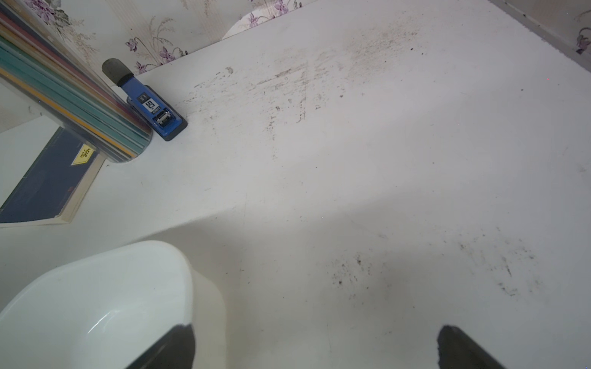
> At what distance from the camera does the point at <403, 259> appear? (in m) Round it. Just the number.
0.19
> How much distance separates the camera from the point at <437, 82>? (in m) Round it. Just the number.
0.28
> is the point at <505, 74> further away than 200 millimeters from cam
Yes.
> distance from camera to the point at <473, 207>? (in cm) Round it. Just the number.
20
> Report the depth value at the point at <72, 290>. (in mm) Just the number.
204
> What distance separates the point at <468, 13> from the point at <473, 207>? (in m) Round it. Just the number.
0.26
